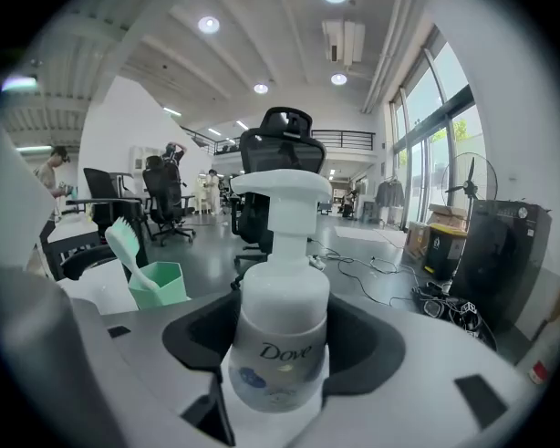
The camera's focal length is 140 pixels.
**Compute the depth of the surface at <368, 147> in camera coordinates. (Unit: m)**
4.822 m

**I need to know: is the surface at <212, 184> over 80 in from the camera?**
yes

